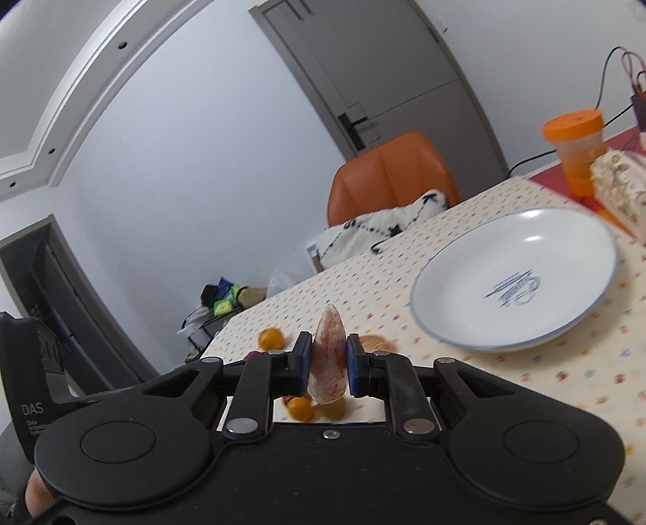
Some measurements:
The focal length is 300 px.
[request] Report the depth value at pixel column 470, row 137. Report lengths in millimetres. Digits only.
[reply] 1449
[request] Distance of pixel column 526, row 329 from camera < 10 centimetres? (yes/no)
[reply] No.
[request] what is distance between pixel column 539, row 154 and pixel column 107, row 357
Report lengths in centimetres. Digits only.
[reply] 360.4
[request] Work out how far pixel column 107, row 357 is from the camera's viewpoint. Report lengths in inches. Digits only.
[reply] 88.4
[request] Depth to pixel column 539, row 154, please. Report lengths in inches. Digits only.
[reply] 40.6
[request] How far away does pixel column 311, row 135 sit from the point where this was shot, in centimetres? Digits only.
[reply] 156.7
